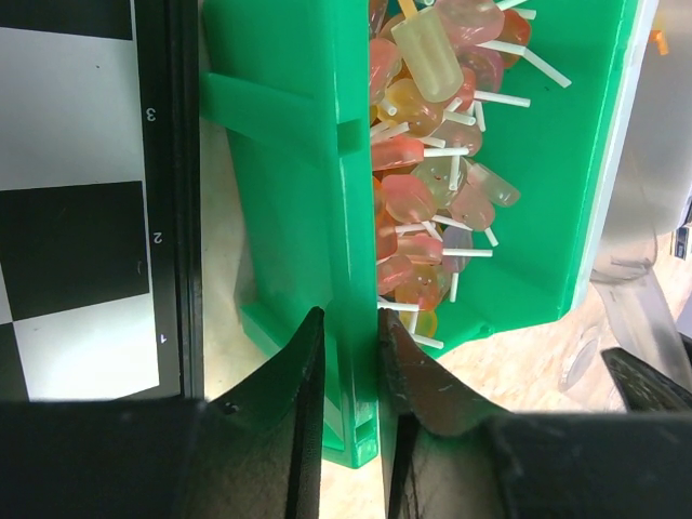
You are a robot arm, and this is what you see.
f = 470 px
Depth check: is pixel <369, 407> in front of pixel <75, 118> from the camera's point of view? Return JSON. Answer: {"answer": false}
Give the depth of pixel <343, 164> relative to the camera. Measure in mm. Return JSON. Answer: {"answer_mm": 97}
Is pixel <15, 51> set back farther from the camera than pixel <421, 27>? Return JSON. Answer: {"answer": false}
Using depth, how far is pixel <404, 34> from pixel <343, 164>, in mm? Return JSON. Answer: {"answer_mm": 65}
Which of these two is further from the camera: pixel <404, 34>, pixel <121, 76>? Return JSON. Answer: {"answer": "pixel <404, 34>"}
What's the straight distance from pixel <121, 76> over to pixel <75, 118>, in mm? Return JSON. Answer: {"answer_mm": 15}
